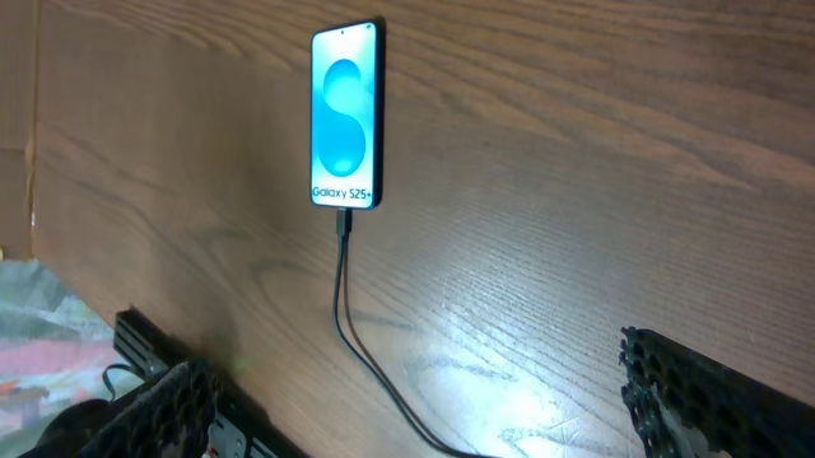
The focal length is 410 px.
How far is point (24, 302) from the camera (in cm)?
81.5
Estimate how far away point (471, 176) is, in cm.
31.6
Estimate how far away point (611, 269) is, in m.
0.272
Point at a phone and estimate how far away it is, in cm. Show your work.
Location: (349, 45)
Opposite edges: (347, 26), (347, 206)
Apparent size = 206 − 26 = 180 px
True size ≈ 15.5 cm
Depth = focal length × true size / apparent size = 410 × 15.5 / 180 = 35.3 cm
